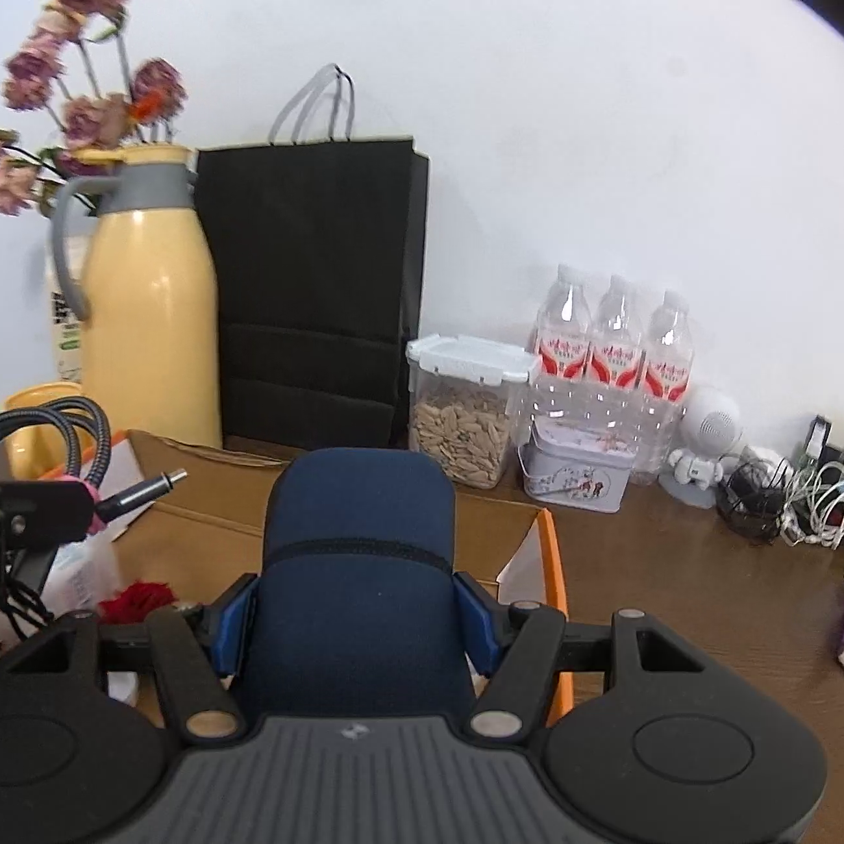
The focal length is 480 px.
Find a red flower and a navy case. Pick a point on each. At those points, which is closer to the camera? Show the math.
Red flower: at (137, 598), depth ≈ 24.6 cm
Navy case: at (356, 585), depth ≈ 12.1 cm
Depths: 12.1 < 24.6
Closer to the camera: navy case
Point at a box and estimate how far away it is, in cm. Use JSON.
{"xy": [554, 585], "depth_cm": 22.8}
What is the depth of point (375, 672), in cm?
10.6
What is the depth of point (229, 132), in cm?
49.8
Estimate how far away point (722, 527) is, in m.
0.43
